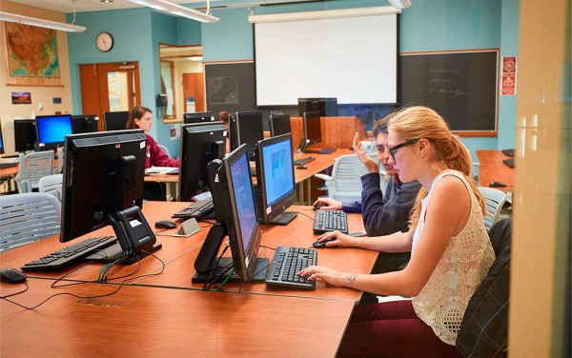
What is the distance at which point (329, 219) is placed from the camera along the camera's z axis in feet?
8.68

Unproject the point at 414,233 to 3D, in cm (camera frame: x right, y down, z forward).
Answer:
(49, 21, 203)

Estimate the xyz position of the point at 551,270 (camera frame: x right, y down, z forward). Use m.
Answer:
(0.30, 0.10, 0.60)

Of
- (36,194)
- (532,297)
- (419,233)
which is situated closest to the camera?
(532,297)

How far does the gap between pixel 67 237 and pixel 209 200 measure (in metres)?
1.22

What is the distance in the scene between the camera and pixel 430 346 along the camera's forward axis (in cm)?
170

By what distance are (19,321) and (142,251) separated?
68cm

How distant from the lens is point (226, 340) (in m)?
1.37

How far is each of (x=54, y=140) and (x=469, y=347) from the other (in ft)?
21.5

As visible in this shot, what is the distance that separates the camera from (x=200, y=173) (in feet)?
9.16

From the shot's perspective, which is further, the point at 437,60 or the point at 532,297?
the point at 437,60

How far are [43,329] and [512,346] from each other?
1.28 m

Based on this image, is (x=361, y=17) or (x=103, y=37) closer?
(x=361, y=17)

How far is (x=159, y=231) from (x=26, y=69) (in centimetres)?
730

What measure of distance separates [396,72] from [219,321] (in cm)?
674

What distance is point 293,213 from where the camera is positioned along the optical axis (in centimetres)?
289

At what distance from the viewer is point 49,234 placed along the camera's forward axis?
2.74 metres

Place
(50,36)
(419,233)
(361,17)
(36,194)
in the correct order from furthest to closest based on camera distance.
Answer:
(50,36)
(361,17)
(36,194)
(419,233)

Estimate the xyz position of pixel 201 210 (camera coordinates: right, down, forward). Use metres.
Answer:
(-0.46, 0.17, 2.85)

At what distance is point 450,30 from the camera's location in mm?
7277

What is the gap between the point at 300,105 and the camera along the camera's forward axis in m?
6.79

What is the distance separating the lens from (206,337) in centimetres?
139

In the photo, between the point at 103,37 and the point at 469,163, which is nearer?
the point at 469,163
